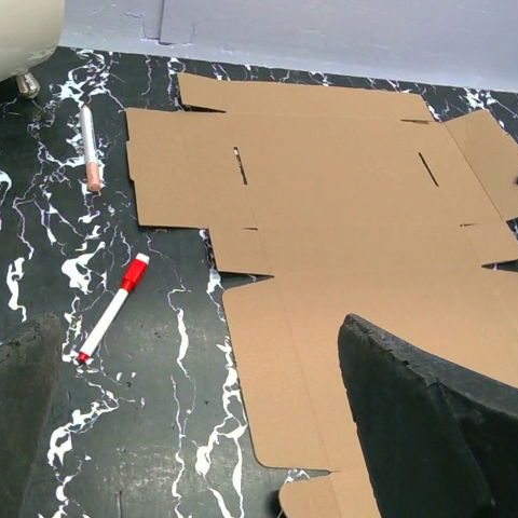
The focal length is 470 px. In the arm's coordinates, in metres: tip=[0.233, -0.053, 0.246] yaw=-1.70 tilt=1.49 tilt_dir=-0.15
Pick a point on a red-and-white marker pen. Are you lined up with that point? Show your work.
Red-and-white marker pen: pixel (139, 263)
Spot straight below the gripper: (138, 469)
Error right in the picture ≈ -0.013 m
Error up in the picture ≈ 0.170 m
Picture right, in the arm's axes = (cos(yaw), sin(yaw)) = (cos(-1.70), sin(-1.70)) = (-0.129, -0.992)
Picture up, in the arm's axes = (-sin(yaw), cos(yaw)) = (0.992, -0.129)
Move = error right * picture right + error up * picture up = -0.013 * (-0.129, -0.992) + 0.170 * (0.992, -0.129) = (0.170, -0.009) m
Target = tip + move = (0.233, -0.053) + (0.170, -0.009) = (0.403, -0.062) m
Distance to move = sqrt(0.170^2 + (-0.009)^2) = 0.170 m
Lined up (within 0.02 m)? 0.170 >= 0.02, so no
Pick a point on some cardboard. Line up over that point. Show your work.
Cardboard: pixel (353, 199)
Spot straight below the gripper: (138, 469)
Error right in the picture ≈ 0.224 m
Error up in the picture ≈ 0.300 m
Picture right, in the arm's axes = (cos(yaw), sin(yaw)) = (cos(-1.70), sin(-1.70)) = (-0.129, -0.992)
Picture up, in the arm's axes = (-sin(yaw), cos(yaw)) = (0.992, -0.129)
Move = error right * picture right + error up * picture up = 0.224 * (-0.129, -0.992) + 0.300 * (0.992, -0.129) = (0.269, -0.261) m
Target = tip + move = (0.233, -0.053) + (0.269, -0.261) = (0.502, -0.314) m
Distance to move = sqrt(0.269^2 + (-0.261)^2) = 0.375 m
Lined up before moving (within 0.02 m)? 0.375 >= 0.02, so no
